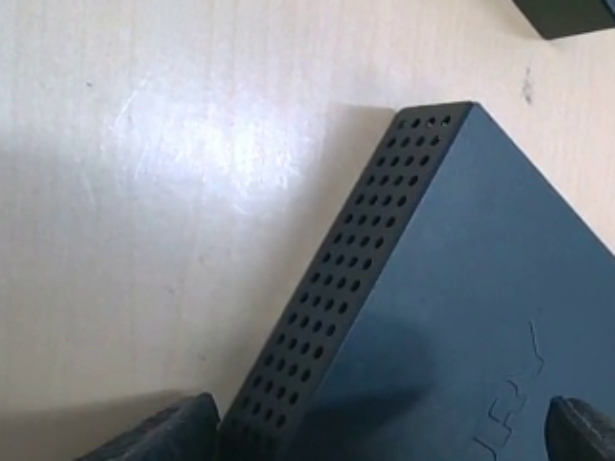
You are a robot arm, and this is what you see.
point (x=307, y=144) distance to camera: 16.2 cm
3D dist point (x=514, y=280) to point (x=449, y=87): 5.1 cm
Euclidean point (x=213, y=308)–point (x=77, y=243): 2.9 cm
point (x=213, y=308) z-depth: 15.2 cm
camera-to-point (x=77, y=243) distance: 13.9 cm
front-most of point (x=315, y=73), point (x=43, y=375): point (x=43, y=375)
